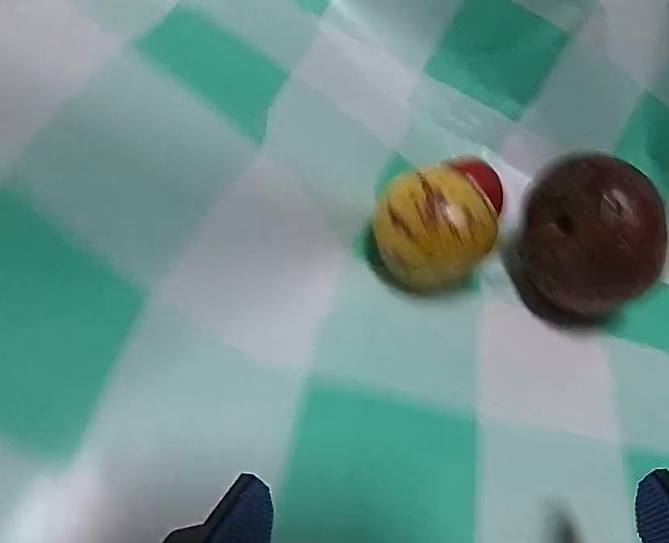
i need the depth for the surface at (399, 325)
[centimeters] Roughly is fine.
17 cm
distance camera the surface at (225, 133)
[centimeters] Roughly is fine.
15 cm
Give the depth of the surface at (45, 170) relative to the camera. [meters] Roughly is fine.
0.11 m
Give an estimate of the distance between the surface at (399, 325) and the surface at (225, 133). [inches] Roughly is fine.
3 in
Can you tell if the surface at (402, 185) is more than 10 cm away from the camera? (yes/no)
yes
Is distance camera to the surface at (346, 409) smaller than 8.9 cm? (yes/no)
no
